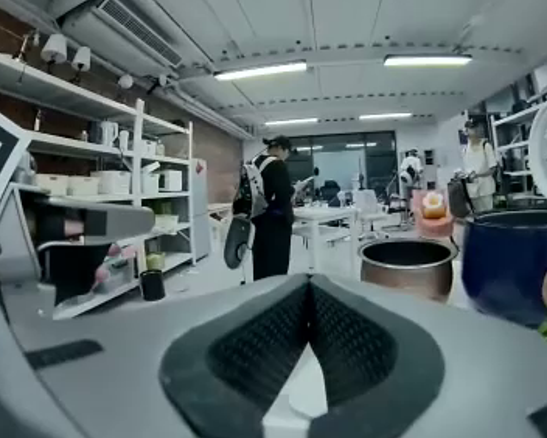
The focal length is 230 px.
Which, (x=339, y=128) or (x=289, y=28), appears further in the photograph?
(x=339, y=128)

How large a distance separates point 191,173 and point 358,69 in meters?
2.995

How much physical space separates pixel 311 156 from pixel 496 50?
13.669 feet

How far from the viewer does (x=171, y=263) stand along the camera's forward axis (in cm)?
283.0

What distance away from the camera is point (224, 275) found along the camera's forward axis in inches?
114.00

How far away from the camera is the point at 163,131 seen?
2.810m

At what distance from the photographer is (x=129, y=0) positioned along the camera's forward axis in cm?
152.5

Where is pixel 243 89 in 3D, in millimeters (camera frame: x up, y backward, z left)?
(2315, -3854, 618)

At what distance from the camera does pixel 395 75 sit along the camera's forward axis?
120.45 inches

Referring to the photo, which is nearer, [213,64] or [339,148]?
[213,64]

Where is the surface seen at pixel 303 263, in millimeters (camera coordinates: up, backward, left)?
(-608, -3229, -400)

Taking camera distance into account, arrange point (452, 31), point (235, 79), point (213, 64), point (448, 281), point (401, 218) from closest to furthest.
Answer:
point (448, 281) < point (452, 31) < point (213, 64) < point (235, 79) < point (401, 218)

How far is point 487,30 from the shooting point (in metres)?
1.512

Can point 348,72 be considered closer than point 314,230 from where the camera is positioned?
No

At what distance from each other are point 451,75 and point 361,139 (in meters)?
2.377

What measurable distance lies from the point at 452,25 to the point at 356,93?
2.405 metres

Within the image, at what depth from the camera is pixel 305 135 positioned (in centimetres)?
513.9

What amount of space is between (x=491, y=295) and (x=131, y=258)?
8.791 feet

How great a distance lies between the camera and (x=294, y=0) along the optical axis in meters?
1.644

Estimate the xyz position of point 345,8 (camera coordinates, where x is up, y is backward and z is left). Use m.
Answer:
(2.107, -1.685, -0.676)

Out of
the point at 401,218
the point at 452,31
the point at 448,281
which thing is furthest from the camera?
the point at 401,218

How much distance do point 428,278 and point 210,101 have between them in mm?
4986

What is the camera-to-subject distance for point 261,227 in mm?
1967
